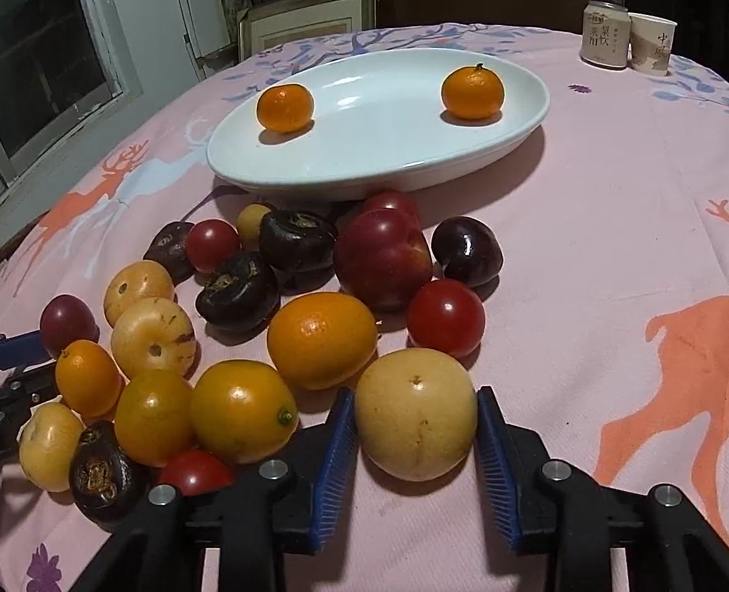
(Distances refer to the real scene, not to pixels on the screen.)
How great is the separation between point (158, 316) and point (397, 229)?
0.351 ft

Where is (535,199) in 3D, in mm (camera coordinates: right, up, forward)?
(95, 56, 196)

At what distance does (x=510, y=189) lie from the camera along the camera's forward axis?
20.7cm

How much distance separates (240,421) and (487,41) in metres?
0.567

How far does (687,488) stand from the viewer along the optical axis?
82mm

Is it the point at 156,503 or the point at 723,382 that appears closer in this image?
the point at 156,503

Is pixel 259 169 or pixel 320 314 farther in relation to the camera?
pixel 259 169

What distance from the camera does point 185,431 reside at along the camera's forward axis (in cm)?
11.9

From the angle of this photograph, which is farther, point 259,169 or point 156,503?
point 259,169

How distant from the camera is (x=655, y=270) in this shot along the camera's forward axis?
14.2 cm

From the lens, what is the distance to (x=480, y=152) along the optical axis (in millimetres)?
174

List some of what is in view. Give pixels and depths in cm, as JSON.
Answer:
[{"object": "pale yellow fruit", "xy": [415, 412], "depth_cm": 9.7}, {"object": "white oval plate", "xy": [476, 152], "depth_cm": 17.3}, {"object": "yellow-orange citrus", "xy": [243, 410], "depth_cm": 11.2}, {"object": "large orange", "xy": [322, 339], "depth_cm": 12.7}]

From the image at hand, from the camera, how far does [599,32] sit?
326 mm

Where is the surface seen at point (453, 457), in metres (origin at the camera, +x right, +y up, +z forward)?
(0.024, -0.045, 0.098)

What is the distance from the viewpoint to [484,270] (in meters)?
0.150

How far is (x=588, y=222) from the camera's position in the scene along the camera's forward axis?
174mm

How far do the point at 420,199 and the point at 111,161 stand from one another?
40.1cm

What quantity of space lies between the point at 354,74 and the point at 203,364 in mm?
313
